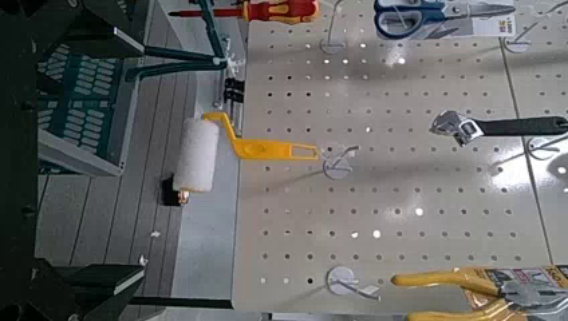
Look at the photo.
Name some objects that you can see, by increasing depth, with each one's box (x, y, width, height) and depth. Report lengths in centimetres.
- yellow handled pliers: [391, 269, 177, 52], 26.4 cm
- yellow paint roller: [173, 112, 146, 93], 31.7 cm
- green plastic crate: [38, 45, 85, 113], 33.7 cm
- white pegboard hook: [327, 266, 53, 35], 35.8 cm
- white pegboard: [233, 0, 315, 314], 38.5 cm
- white pegboard hook: [526, 136, 42, 24], 39.6 cm
- white pegboard hook: [323, 146, 37, 35], 39.8 cm
- white pegboard: [506, 0, 62, 263], 42.8 cm
- white pegboard hook: [320, 0, 26, 55], 45.7 cm

